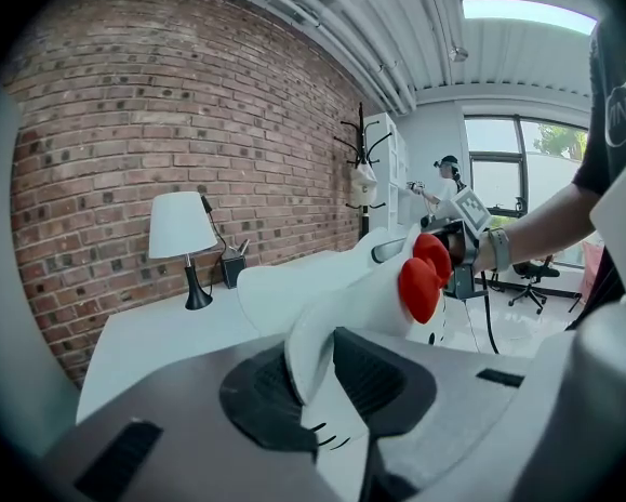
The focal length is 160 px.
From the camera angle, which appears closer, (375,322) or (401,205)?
(375,322)

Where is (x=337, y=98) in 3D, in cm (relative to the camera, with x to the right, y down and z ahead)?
(20.2, -132.1, 109.9)

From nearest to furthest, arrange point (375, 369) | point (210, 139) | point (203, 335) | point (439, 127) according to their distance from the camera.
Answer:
point (375, 369)
point (203, 335)
point (210, 139)
point (439, 127)

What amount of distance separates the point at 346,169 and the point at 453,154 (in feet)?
5.906

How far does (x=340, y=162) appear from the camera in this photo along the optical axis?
1229 millimetres

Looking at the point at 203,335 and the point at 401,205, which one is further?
the point at 401,205

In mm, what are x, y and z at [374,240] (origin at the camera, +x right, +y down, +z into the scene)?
(88, -15, 223)

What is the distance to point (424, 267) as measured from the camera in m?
0.130

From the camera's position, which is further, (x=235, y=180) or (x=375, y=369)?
(x=235, y=180)

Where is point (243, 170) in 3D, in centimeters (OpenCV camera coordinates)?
(-32.8, -37.8, 69.5)

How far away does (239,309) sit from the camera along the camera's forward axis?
0.479 meters

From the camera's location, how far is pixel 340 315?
0.111m

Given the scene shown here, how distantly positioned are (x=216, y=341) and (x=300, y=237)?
2.492 ft

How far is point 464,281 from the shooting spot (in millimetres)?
183

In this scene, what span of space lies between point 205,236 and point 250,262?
36.7 cm

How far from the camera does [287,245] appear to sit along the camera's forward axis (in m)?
0.952

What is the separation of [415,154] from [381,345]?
9.029 feet

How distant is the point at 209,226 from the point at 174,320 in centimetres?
31.4

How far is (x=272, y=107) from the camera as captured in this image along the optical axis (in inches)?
28.42

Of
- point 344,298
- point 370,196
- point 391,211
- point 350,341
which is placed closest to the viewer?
point 350,341

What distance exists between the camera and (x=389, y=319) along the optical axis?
0.126 m

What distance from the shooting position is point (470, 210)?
0.177m

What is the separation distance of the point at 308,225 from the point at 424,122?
247.8 centimetres
